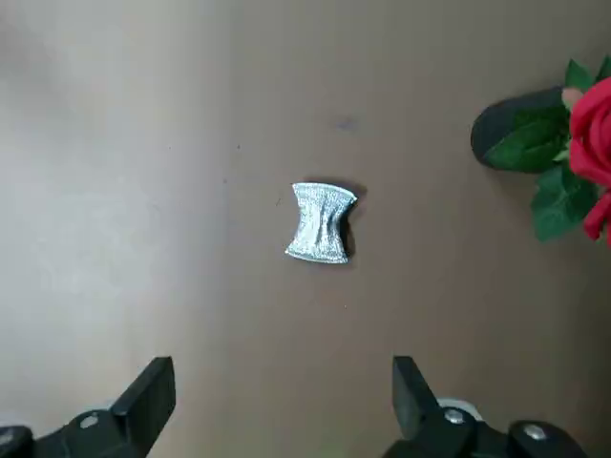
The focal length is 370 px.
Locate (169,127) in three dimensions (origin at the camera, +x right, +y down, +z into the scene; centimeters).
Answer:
(-20.6, -15.5, 55.2)

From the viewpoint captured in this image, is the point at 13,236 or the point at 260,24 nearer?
the point at 260,24

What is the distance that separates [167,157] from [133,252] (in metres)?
0.164

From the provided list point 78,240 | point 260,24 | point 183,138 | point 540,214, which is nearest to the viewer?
point 540,214

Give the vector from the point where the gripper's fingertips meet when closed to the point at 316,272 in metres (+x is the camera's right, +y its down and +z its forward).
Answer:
(0.024, 0.012, 0.435)

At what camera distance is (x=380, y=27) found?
0.514 meters

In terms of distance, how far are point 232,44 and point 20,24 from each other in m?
0.307

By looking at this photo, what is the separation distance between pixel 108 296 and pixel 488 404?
0.669m

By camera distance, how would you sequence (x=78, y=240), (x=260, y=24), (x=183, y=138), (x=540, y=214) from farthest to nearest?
(x=78, y=240), (x=183, y=138), (x=260, y=24), (x=540, y=214)

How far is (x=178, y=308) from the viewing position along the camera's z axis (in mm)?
611

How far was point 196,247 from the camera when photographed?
58.8 cm

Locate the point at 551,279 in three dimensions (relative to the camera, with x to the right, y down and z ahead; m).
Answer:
(0.388, 0.077, 0.581)

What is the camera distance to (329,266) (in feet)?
1.927

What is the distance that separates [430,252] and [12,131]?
0.669 m

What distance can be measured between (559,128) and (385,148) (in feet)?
1.004

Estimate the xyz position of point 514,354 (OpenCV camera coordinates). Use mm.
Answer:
(344, 206, 609)

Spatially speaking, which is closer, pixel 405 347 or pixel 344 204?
pixel 344 204

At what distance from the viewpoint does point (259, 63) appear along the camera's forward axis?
52.9 centimetres

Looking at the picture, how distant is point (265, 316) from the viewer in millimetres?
609

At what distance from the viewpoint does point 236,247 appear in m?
0.586

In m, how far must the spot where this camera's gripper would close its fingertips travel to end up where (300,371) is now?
0.507

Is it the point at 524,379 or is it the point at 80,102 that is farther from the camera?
the point at 524,379

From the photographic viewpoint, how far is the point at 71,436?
0.091m

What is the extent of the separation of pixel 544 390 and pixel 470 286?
0.233m

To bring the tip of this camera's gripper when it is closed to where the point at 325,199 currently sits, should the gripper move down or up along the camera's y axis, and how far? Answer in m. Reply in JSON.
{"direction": "up", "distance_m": 0.100}

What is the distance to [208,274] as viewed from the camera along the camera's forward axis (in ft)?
1.958

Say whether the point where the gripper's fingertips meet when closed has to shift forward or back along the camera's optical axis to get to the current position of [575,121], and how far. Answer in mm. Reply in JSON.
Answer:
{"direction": "forward", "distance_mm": 53}
